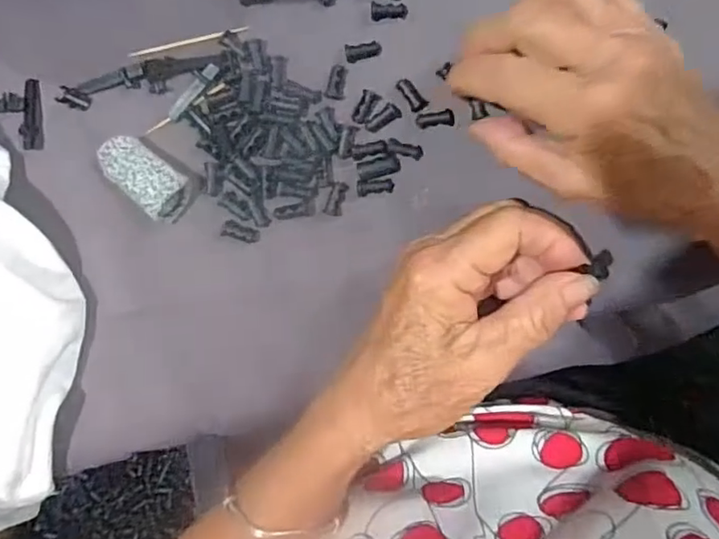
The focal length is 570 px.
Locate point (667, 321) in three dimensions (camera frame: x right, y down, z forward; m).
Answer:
(0.182, 0.029, 0.339)

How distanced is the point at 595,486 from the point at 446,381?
0.365 feet

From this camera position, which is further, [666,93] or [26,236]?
[26,236]

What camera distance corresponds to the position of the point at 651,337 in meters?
0.334

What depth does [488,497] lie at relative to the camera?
29.3cm

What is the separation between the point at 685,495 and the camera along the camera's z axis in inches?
10.33

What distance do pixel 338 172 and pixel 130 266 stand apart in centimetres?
11.5

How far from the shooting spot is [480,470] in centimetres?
30.8

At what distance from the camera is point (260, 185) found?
279 mm

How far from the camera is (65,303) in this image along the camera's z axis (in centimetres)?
27.6

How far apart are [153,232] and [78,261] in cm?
4.1

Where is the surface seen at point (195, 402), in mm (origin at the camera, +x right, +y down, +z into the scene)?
(-83, 65, 297)

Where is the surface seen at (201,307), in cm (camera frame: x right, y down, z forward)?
(-7.9, 1.7, 29.1)

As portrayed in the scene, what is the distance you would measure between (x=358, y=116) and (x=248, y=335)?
123mm

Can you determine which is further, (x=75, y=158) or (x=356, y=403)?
(x=75, y=158)

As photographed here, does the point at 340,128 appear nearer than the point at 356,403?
No

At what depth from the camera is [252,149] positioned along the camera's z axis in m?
0.276

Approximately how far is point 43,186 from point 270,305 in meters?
0.129

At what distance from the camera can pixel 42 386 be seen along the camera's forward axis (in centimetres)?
27.8

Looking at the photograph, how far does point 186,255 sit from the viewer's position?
0.287m

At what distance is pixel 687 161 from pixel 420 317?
11.7 cm
